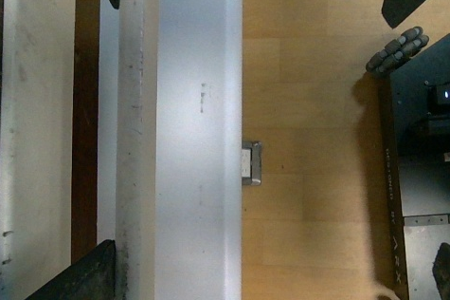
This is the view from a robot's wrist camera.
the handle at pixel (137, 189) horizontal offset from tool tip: left: 3 cm
